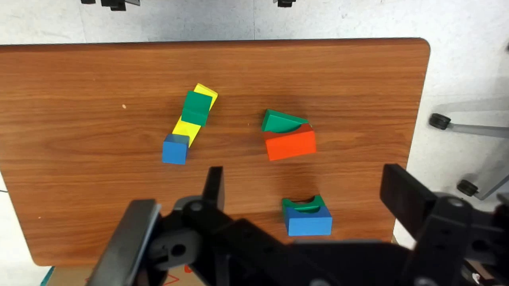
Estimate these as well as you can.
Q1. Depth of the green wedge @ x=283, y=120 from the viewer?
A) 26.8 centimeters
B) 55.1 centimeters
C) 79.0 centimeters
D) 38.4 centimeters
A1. D

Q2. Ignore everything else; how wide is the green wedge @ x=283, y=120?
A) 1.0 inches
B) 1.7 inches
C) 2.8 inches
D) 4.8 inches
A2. A

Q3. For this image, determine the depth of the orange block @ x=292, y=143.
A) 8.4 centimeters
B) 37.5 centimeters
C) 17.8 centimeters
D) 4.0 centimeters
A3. B

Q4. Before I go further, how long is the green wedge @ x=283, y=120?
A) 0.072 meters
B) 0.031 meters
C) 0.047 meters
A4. C

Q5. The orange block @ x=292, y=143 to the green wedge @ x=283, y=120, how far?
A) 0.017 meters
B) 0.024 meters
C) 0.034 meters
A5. C

